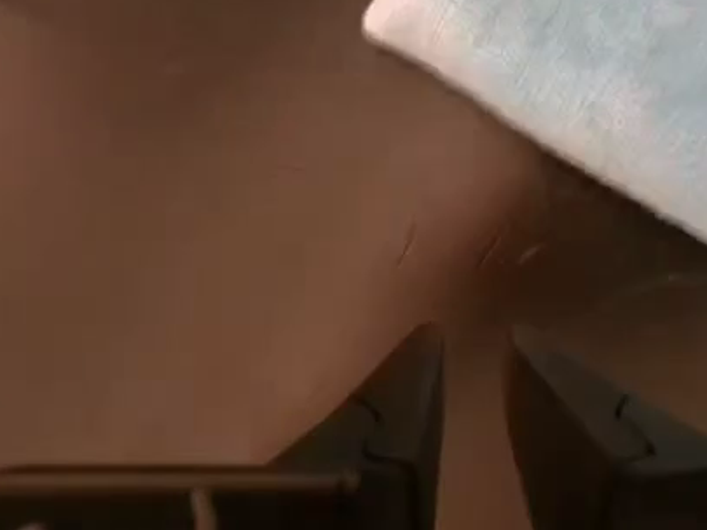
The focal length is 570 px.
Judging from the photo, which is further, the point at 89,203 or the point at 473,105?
the point at 89,203

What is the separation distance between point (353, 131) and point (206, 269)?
0.069m

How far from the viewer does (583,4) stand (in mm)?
150

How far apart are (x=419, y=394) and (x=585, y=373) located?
25 mm

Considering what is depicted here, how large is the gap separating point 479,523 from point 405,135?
12.6 cm

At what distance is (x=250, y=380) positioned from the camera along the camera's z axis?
0.653 ft

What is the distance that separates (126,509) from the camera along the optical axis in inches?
1.48

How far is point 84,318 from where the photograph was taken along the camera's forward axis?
21.6cm

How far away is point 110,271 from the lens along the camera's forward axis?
210 millimetres

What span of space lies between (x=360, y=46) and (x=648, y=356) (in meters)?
0.128

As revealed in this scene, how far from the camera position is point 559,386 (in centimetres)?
7.4

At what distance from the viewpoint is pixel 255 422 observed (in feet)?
0.658

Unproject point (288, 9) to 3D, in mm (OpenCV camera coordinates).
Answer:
(-20, -80, 178)

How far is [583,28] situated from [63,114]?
0.174m

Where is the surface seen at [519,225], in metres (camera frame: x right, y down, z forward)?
(0.050, -0.012, 0.165)

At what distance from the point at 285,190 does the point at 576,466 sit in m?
0.138

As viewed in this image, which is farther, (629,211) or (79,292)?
(79,292)

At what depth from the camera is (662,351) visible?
0.514ft

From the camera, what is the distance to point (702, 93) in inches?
5.65

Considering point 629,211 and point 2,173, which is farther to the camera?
point 2,173

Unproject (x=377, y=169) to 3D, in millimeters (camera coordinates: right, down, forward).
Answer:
(8, -30, 176)
